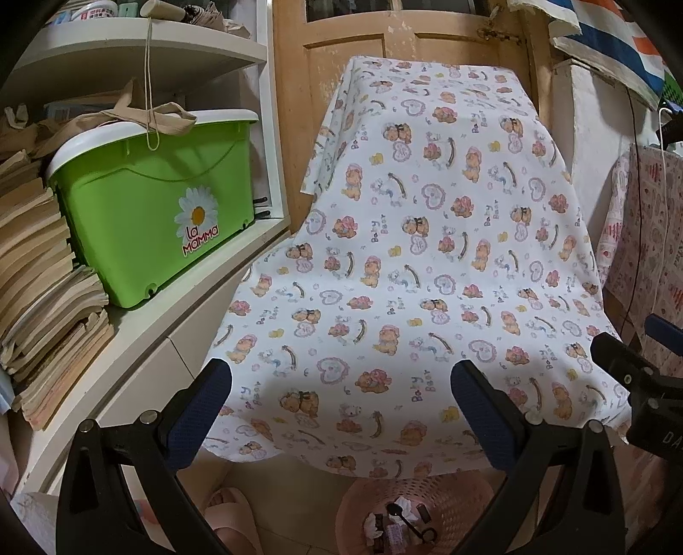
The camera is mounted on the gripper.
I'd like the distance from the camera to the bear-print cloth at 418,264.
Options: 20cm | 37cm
37cm
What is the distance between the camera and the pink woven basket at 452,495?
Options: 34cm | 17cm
34cm
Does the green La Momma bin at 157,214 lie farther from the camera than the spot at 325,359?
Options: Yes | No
Yes
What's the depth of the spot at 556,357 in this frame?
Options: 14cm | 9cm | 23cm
23cm
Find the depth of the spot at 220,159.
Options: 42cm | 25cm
42cm
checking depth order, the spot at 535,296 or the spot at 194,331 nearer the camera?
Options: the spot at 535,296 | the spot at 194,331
the spot at 535,296
